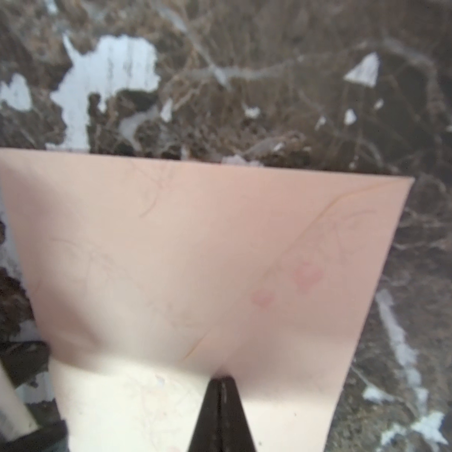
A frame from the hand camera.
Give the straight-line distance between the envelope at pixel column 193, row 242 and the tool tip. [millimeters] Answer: The gap is 51 millimetres.
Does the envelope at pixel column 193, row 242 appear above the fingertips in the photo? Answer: Yes.
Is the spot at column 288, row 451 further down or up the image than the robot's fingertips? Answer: In the image, the spot at column 288, row 451 appears further down.
